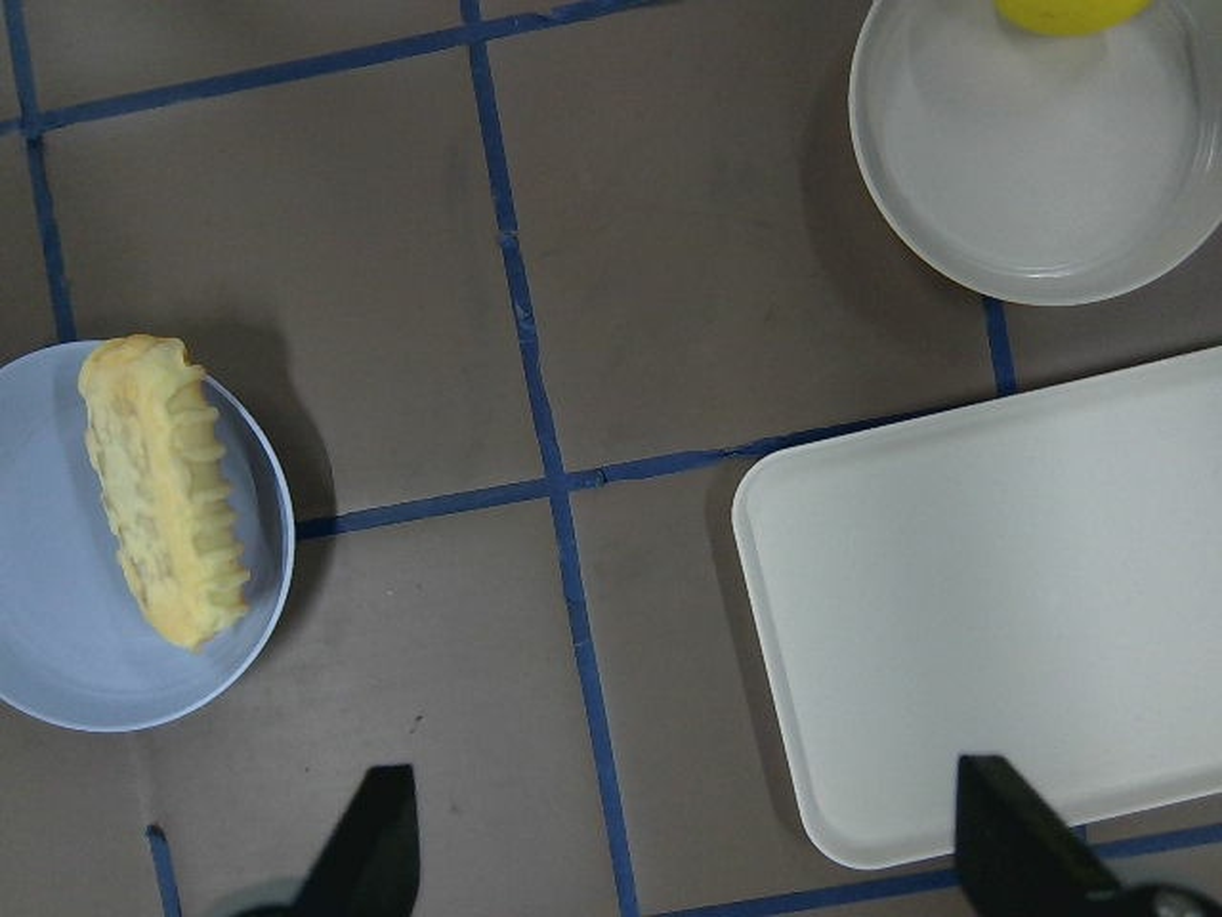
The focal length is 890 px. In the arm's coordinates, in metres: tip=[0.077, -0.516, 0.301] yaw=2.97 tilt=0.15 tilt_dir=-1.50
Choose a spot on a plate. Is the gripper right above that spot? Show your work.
Plate: at (83, 660)
Spot straight below the gripper: (662, 587)
Gap right in the picture ≈ -0.311 m
Gap up in the picture ≈ -0.034 m
Picture right, in the arm's axes = (cos(yaw), sin(yaw)) = (cos(2.97), sin(2.97)) = (-0.985, 0.171)
Picture up, in the arm's axes = (-sin(yaw), cos(yaw)) = (-0.171, -0.985)
Move = gap right × picture right + gap up × picture up = -0.311 × (-0.985, 0.171) + (-0.034) × (-0.171, -0.985) = (0.312, -0.020) m
Target = tip + move = (0.077, -0.516) + (0.312, -0.020) = (0.389, -0.536) m
Distance to move = √(0.312² + (-0.020)²) = 0.313 m
Lined up (within 0.02 m)? 0.313 ≥ 0.02, so no
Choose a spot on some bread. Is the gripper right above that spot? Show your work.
Bread: at (155, 447)
Spot straight below the gripper: (662, 587)
Gap right in the picture ≈ -0.232 m
Gap up in the picture ≈ 0.075 m
Picture right, in the arm's axes = (cos(yaw), sin(yaw)) = (cos(2.97), sin(2.97)) = (-0.985, 0.171)
Picture up, in the arm's axes = (-sin(yaw), cos(yaw)) = (-0.171, -0.985)
Move = gap right × picture right + gap up × picture up = -0.232 × (-0.985, 0.171) + 0.075 × (-0.171, -0.985) = (0.216, -0.114) m
Target = tip + move = (0.077, -0.516) + (0.216, -0.114) = (0.293, -0.630) m
Distance to move = √(0.216² + (-0.114)²) = 0.244 m
Lined up (within 0.02 m)? 0.244 ≥ 0.02, so no
